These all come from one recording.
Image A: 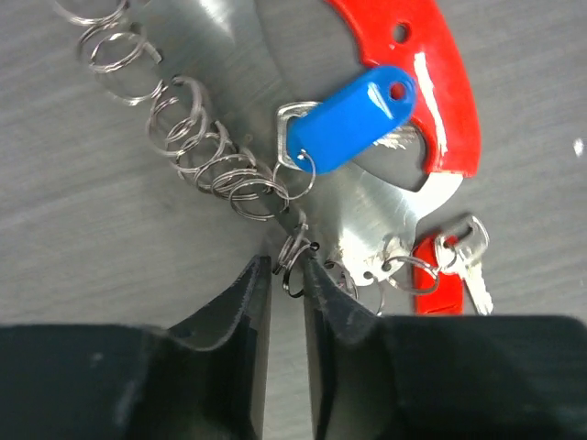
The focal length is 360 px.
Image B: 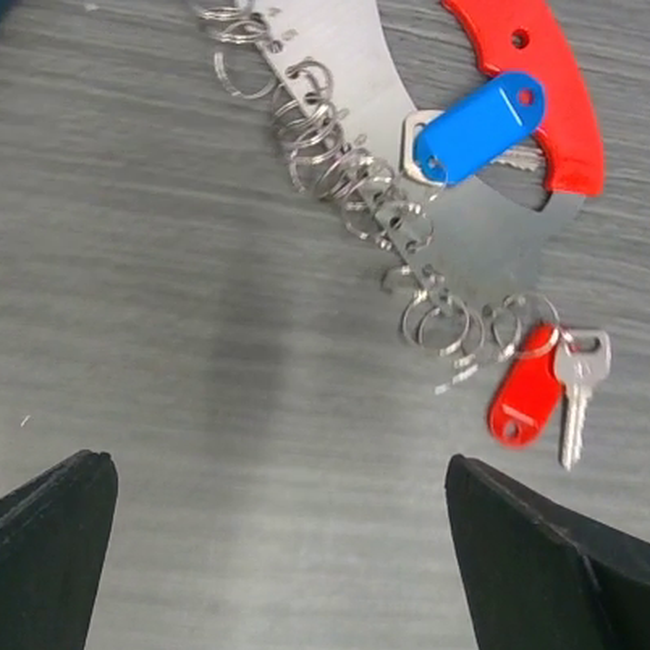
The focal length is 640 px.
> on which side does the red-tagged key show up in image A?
Right.
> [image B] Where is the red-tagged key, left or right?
Right.
